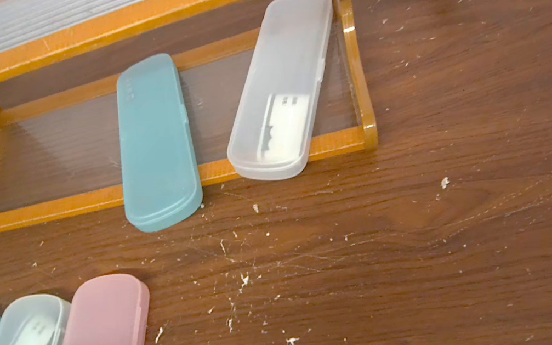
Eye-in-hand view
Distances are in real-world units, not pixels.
straight-line distance the point at column 178, row 256 to the point at column 136, row 315 ... 6.5 centimetres
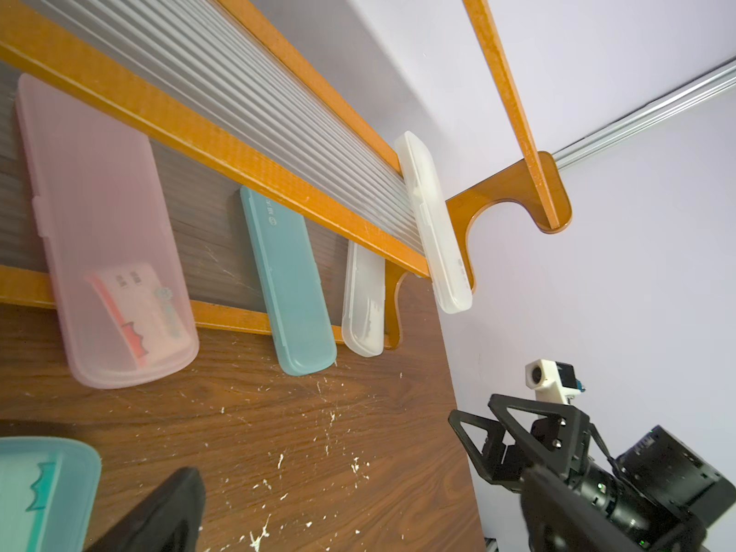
straight-line distance the point at column 75, row 507 to the point at column 210, row 437 ... 9.4 centimetres
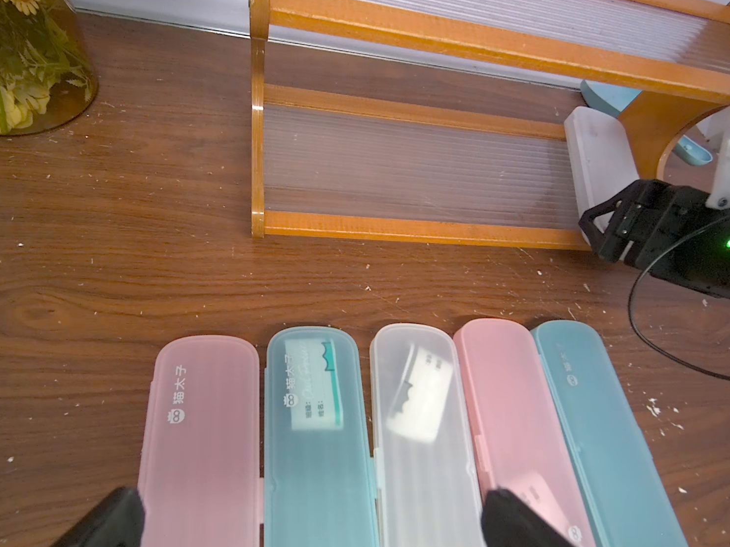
straight-line distance the point at column 12, row 333 to the point at column 45, row 32 ... 23.9 centimetres
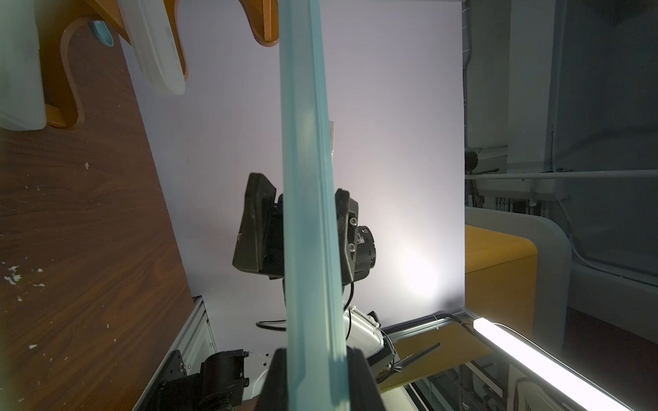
straight-line distance the point at column 209, row 315 to the point at column 92, row 362 ... 39.0 centimetres
